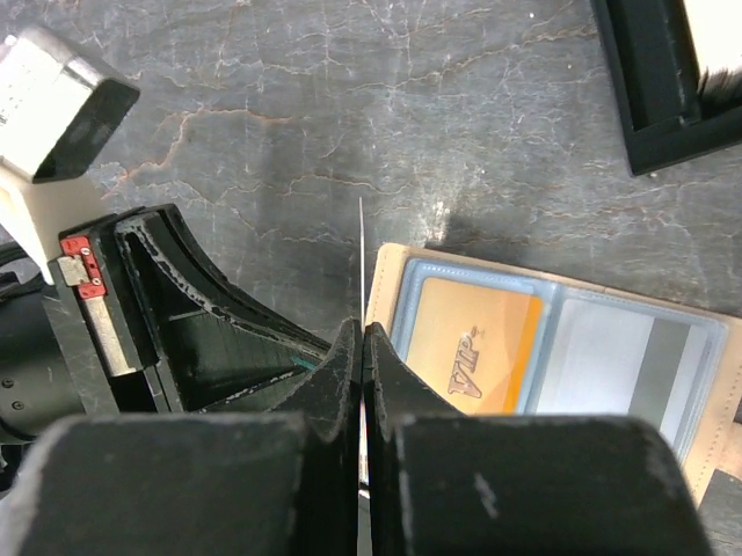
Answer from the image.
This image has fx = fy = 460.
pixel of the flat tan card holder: x=384, y=284
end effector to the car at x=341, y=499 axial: not in this picture
